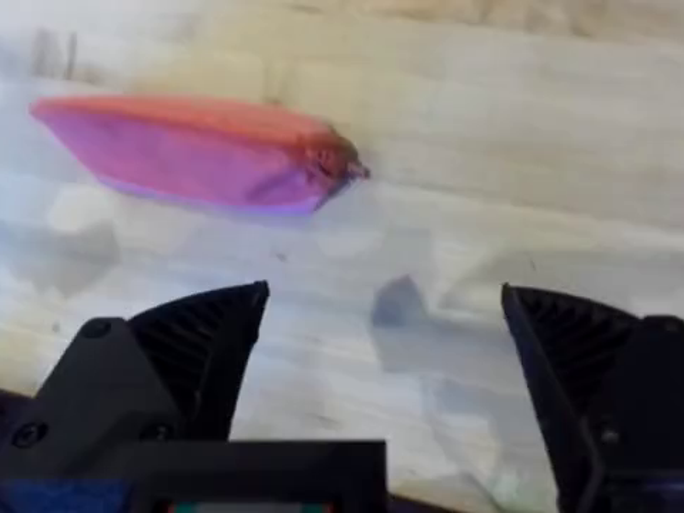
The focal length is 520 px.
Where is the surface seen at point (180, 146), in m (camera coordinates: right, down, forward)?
(-0.116, -0.080, 0.384)

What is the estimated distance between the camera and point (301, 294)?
0.433 metres

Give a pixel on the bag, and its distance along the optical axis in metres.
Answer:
[190,148], 0.381 metres

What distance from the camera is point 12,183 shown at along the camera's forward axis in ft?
1.637

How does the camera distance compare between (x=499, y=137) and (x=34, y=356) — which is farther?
(x=34, y=356)

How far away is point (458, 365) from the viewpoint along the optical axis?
0.403m

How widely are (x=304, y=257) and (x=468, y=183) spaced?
146mm

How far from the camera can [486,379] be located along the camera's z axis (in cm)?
39.7

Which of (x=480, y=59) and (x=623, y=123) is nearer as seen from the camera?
(x=623, y=123)

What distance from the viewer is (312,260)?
1.416 feet

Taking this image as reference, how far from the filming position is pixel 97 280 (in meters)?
0.476

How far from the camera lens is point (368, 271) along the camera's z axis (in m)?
0.421

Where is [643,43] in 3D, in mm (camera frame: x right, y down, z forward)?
(228, -161, 376)

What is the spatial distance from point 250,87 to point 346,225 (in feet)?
0.480

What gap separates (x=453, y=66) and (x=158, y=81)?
0.256 m

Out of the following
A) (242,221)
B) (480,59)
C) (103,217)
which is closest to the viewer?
(480,59)

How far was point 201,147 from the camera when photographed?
0.374m

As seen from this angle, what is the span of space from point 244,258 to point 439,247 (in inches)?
6.43
